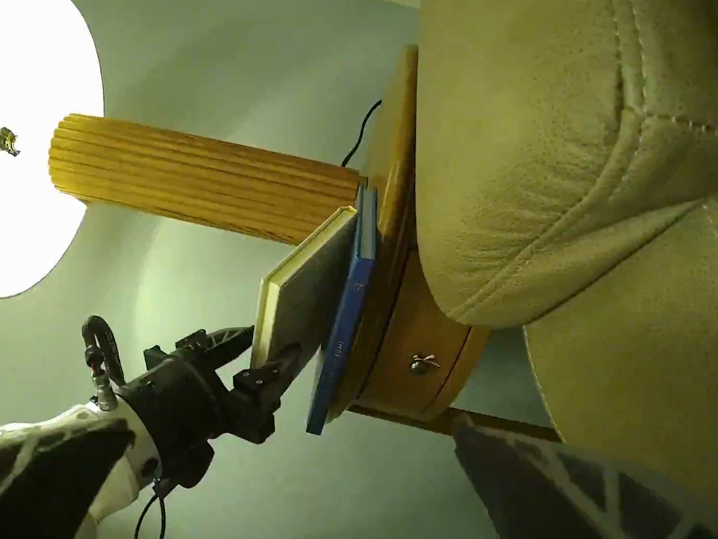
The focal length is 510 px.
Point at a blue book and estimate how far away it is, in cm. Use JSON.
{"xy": [335, 353], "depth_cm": 41.6}
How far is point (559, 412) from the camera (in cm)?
22.0
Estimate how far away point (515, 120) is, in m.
0.16
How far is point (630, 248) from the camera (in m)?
0.16
